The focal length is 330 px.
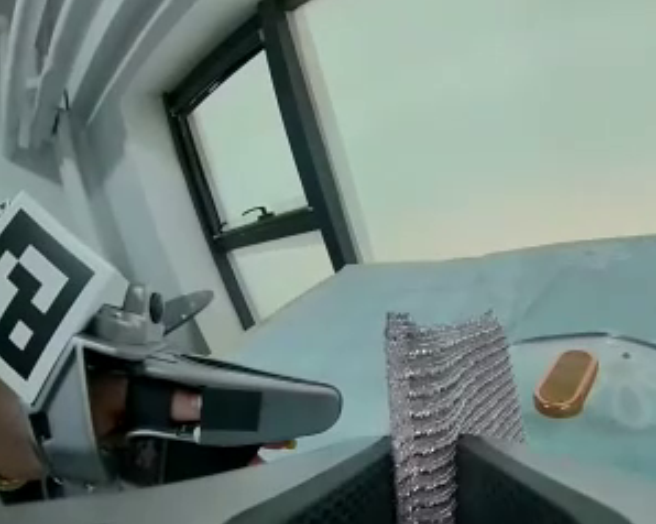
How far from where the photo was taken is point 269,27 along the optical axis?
48.17 inches

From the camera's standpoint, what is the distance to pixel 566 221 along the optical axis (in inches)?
33.19

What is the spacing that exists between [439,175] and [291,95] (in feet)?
2.164

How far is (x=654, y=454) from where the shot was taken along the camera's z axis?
0.473 feet

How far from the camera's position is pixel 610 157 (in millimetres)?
698

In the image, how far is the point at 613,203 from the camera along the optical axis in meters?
0.731

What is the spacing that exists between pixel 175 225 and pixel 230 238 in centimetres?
31.9

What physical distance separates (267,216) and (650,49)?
166.4 centimetres

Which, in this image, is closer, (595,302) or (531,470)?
(531,470)

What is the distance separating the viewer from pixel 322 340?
1.946 ft

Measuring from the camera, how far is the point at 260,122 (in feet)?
4.992

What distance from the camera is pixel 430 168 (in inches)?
43.24

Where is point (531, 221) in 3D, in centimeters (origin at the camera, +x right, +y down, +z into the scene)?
(64.0, -13.9, 92.0)

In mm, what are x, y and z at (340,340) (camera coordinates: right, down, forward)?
(18, 133, 565)

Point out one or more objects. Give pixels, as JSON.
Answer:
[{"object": "silvery mesh scrubbing cloth", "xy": [441, 388]}]

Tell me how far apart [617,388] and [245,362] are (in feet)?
1.920

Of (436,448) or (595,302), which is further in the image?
(595,302)

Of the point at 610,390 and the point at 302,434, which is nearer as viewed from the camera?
the point at 302,434
